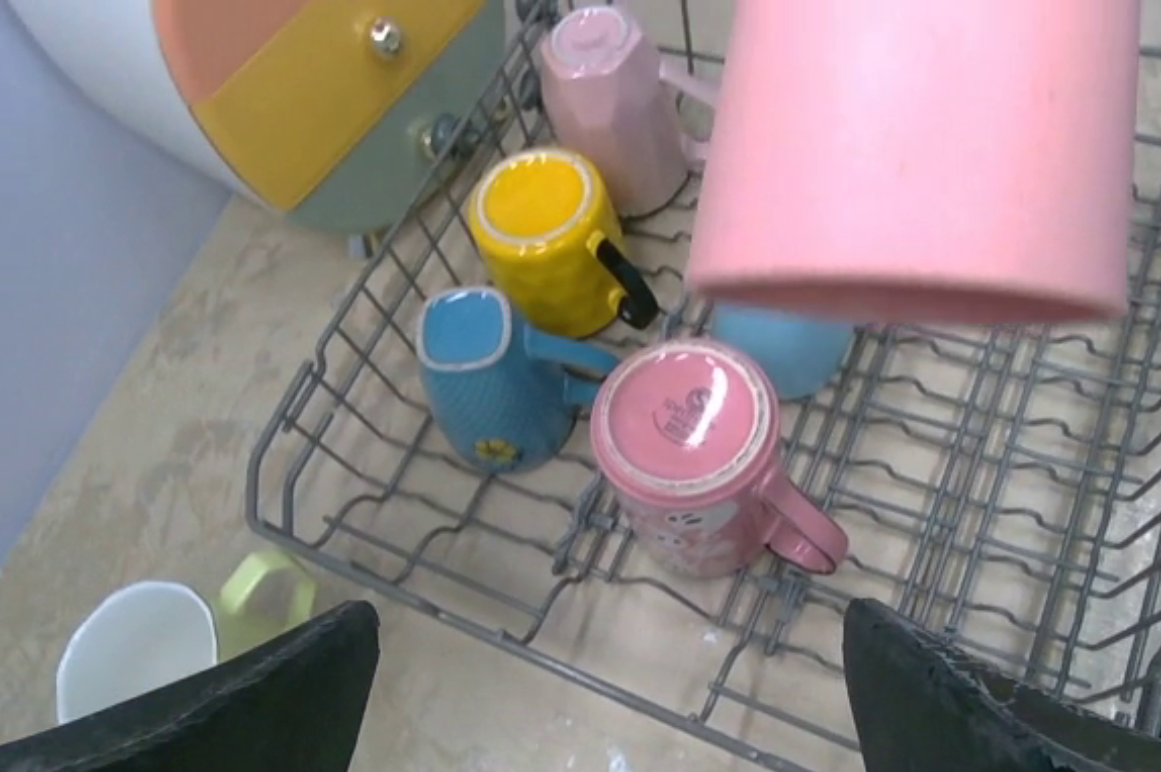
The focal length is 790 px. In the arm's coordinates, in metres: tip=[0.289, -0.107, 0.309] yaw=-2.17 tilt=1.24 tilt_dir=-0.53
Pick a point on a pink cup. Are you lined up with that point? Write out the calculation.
Pink cup: pixel (688, 413)
Going straight down, the gripper lands at: (719, 737)
Offset right in the image ≈ -0.005 m
Offset up in the image ≈ 0.137 m
Image right, in the arm's axes = (cos(yaw), sin(yaw)) = (cos(-2.17), sin(-2.17)) = (-0.564, -0.826)
Image up, in the arm's axes = (-sin(yaw), cos(yaw)) = (0.826, -0.564)
Move = offset right * image right + offset up * image up = -0.005 * (-0.564, -0.826) + 0.137 * (0.826, -0.564) = (0.116, -0.073) m
Target = tip + move = (0.289, -0.107) + (0.116, -0.073) = (0.405, -0.180) m
Length of the move = sqrt(0.116^2 + (-0.073)^2) = 0.137 m
Lined up (within 0.02 m)? 0.137 >= 0.02, so no
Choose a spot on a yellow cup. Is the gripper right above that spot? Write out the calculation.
Yellow cup: pixel (541, 213)
Going straight down, the gripper lands at: (719, 737)
Offset right in the image ≈ -0.089 m
Offset up in the image ≈ 0.287 m
Image right, in the arm's axes = (cos(yaw), sin(yaw)) = (cos(-2.17), sin(-2.17)) = (-0.564, -0.826)
Image up, in the arm's axes = (-sin(yaw), cos(yaw)) = (0.826, -0.564)
Move = offset right * image right + offset up * image up = -0.089 * (-0.564, -0.826) + 0.287 * (0.826, -0.564) = (0.287, -0.088) m
Target = tip + move = (0.289, -0.107) + (0.287, -0.088) = (0.576, -0.195) m
Length of the move = sqrt(0.287^2 + (-0.088)^2) = 0.300 m
Lined up (within 0.02 m)? 0.300 >= 0.02, so no
